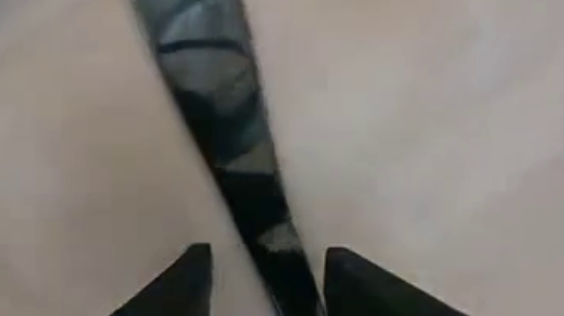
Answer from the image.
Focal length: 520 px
Is distance camera to the point at x=8, y=198 smaller than 7.7 in? Answer: Yes
Next, the distance between the point at x=179, y=101 and the knife at x=214, y=126. Answer: Around 0.4 in
For this image, determine the depth of the knife at x=214, y=126. Answer: Around 4.3 in
What is the depth value of the point at x=179, y=101? Answer: Around 4.2 in
From the camera, how far is the point at x=103, y=79? Answer: Around 4.0 in
How far back from the lens is the point at x=75, y=270? Answer: Around 4.0 in
How far back from the lens is the point at x=259, y=64? Answer: Around 4.4 in
